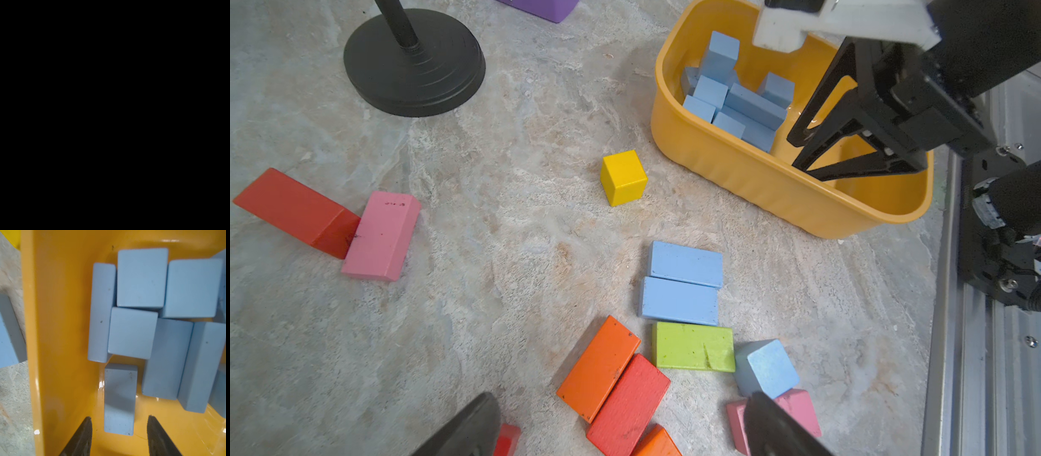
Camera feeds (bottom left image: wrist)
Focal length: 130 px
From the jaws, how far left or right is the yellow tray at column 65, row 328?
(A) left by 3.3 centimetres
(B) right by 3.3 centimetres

(A) left by 3.3 centimetres

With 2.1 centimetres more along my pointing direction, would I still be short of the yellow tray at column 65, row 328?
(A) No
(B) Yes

(A) No

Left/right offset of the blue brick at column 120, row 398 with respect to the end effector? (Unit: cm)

Left by 0.1 centimetres

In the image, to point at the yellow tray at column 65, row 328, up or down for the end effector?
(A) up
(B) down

(A) up

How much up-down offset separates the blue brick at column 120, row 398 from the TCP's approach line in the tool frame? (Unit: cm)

Up by 0.3 centimetres

